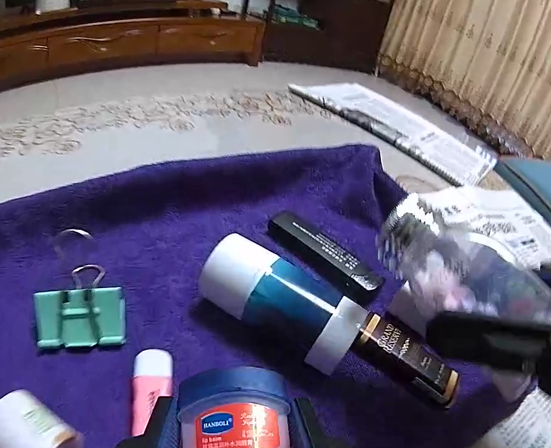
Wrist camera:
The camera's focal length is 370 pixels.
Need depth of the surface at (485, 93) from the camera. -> 207.7 cm or so.
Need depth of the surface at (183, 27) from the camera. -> 176.6 cm or so.
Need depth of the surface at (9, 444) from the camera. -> 8.7 cm or so.
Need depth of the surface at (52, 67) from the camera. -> 150.6 cm or so.
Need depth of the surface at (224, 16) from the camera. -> 193.9 cm or so.
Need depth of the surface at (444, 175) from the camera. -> 40.9 cm or so.
